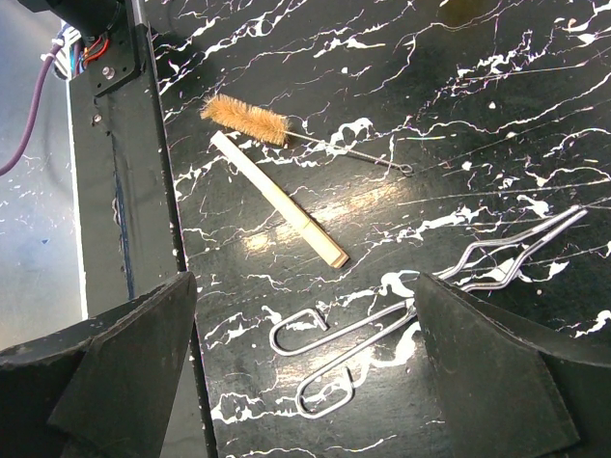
From the viewpoint of this photo, the point at 540,67 is 26.8 centimeters away.
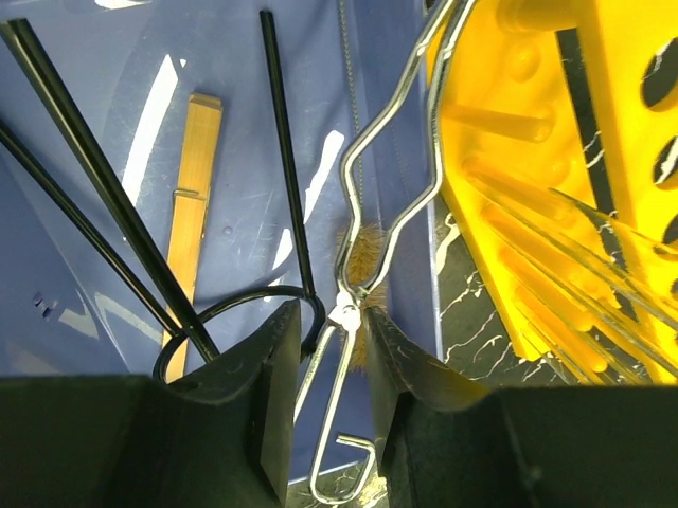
From the viewpoint of this photo, the point at 87,366 is 18.6 centimeters away.
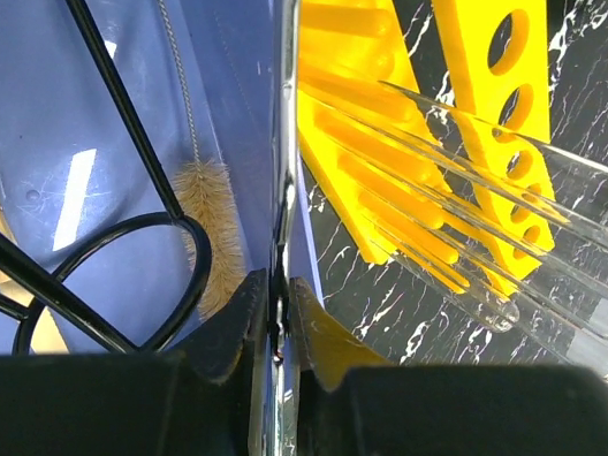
From the viewpoint of this photo, the point at 238,182 is 20.6 centimeters away.
